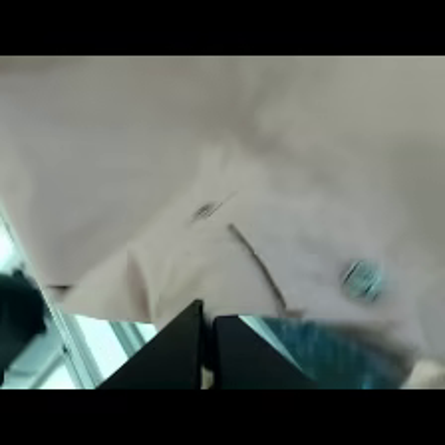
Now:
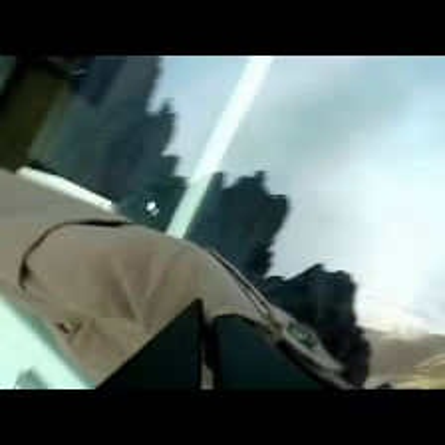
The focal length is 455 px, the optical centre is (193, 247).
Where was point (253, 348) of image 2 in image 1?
on the gripper
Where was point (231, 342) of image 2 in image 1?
on the gripper
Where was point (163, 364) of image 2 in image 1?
on the gripper
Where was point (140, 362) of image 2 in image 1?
on the gripper
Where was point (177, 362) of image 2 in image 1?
on the gripper
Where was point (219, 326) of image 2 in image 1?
on the gripper
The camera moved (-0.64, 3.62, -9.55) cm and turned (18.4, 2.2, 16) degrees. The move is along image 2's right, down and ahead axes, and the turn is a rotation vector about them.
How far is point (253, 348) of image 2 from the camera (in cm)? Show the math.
Same point in image 1: it moves with the camera, so can't triangulate
Estimated depth ≈ 12.3 cm
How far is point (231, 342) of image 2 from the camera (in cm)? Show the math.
Same point in image 1: it moves with the camera, so can't triangulate
Estimated depth ≈ 12.8 cm
